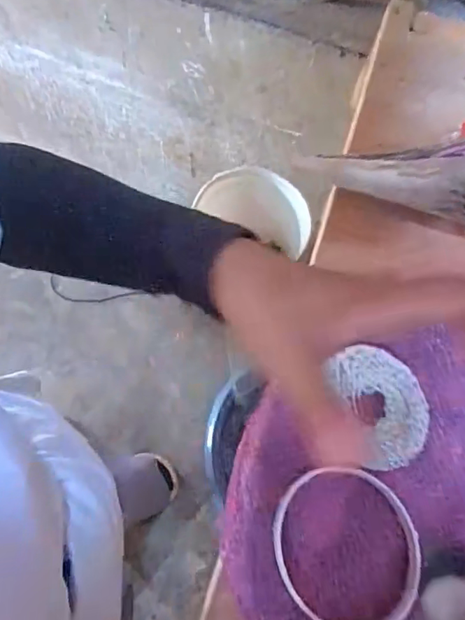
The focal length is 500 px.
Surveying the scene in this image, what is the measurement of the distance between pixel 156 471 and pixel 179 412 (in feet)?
0.451

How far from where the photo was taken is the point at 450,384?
392 mm

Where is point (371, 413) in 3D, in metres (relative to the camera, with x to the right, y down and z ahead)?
(0.096, 0.066, 0.378)

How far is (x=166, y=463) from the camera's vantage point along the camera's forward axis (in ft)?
4.099

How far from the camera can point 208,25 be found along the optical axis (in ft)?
2.524

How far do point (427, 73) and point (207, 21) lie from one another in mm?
448

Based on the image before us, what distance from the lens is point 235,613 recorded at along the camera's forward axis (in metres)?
0.353

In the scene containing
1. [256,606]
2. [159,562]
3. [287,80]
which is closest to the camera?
[256,606]

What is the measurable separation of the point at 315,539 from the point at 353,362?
11.5 cm

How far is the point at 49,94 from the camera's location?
110.0 cm

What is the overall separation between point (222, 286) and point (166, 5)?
734 millimetres

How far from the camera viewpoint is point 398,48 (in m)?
0.489

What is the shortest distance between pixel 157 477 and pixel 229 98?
0.870 metres

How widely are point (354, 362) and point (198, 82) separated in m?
0.718

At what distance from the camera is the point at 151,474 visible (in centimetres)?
124.9

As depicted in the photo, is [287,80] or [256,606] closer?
[256,606]

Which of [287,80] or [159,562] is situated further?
[159,562]

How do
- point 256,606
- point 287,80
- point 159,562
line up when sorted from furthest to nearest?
point 159,562 > point 287,80 > point 256,606

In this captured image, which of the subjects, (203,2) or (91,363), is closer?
(203,2)

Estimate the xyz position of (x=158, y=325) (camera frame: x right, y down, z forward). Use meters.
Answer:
(-0.192, 0.023, 1.278)

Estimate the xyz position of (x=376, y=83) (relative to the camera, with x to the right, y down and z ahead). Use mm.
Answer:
(148, -236, 482)

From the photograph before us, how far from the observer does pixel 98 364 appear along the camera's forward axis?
128.1 centimetres

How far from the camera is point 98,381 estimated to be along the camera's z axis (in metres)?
1.277
